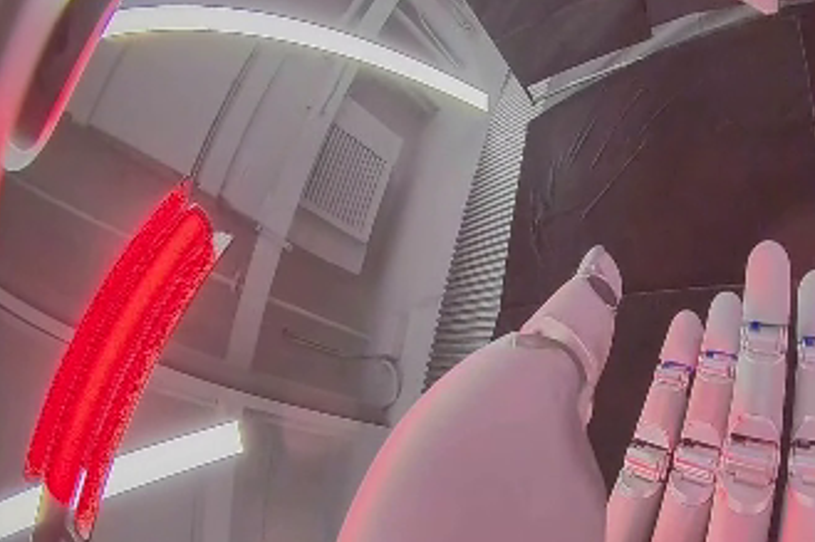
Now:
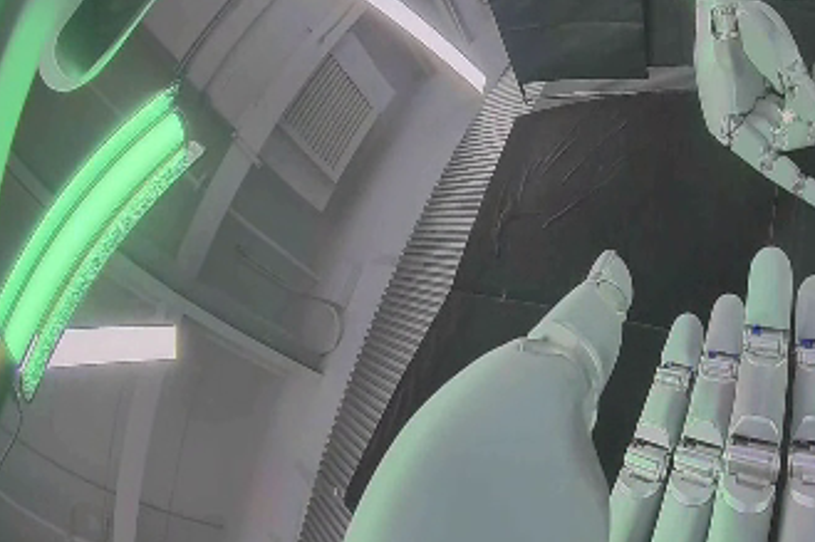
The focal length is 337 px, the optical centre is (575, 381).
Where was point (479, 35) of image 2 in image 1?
[470, 60]
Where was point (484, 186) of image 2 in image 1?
[512, 200]
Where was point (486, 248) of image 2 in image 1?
[528, 258]
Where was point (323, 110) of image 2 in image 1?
[338, 177]
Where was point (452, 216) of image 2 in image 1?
[486, 239]
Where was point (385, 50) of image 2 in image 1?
[385, 103]
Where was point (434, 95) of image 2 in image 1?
[442, 129]
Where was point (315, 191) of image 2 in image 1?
[349, 257]
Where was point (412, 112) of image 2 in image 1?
[425, 152]
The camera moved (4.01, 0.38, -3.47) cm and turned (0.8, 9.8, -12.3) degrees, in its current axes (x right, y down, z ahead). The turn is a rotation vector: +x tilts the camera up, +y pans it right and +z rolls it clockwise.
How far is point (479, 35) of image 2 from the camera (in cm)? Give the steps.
Same point in image 1: (470, 60)
Lens distortion: too large to triangulate
Depth by eye ≈ 188.0 cm
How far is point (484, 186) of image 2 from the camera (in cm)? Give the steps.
Same point in image 1: (512, 200)
Lens distortion: too large to triangulate
Depth by eye ≈ 135.6 cm
